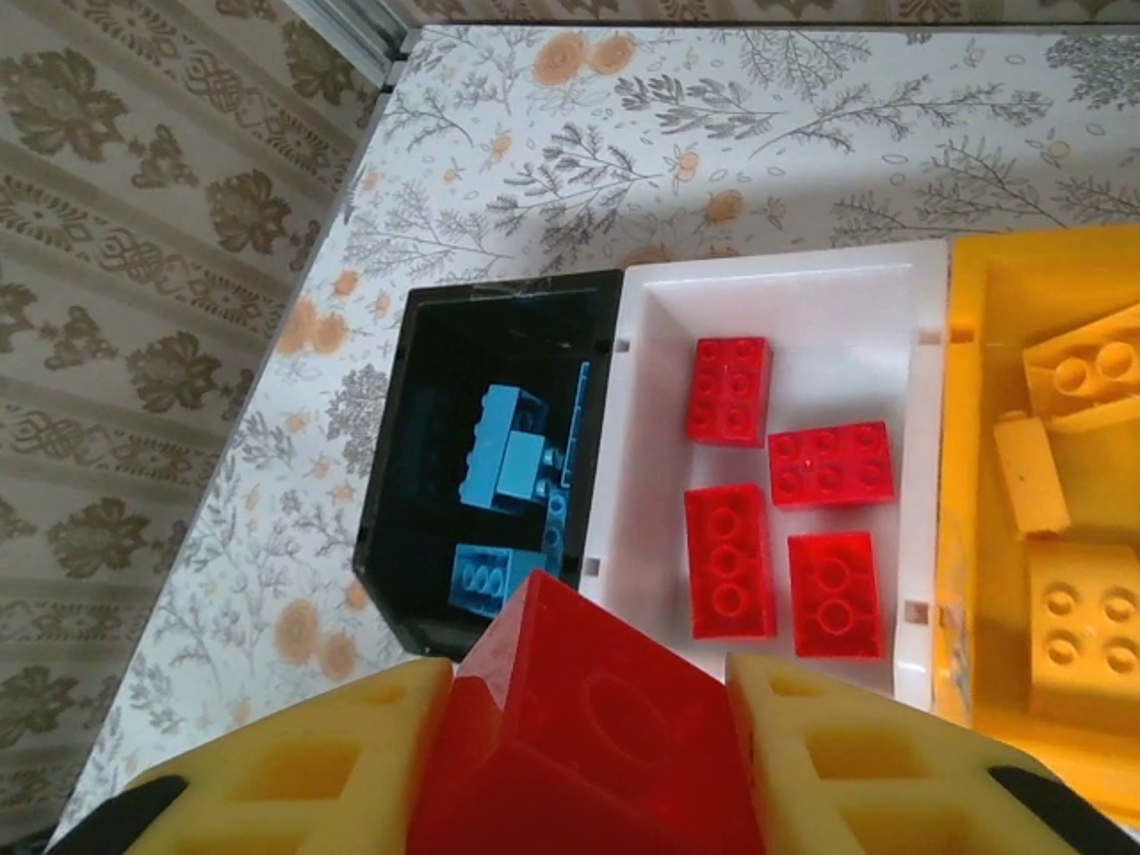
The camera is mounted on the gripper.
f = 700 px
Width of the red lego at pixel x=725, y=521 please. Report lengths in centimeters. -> 3.4
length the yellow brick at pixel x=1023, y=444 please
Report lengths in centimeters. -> 4.3
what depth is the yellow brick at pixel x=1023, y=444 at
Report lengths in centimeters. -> 24.3
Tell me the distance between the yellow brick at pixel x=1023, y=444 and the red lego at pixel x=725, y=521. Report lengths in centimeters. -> 11.5
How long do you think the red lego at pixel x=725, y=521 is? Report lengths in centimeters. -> 6.2
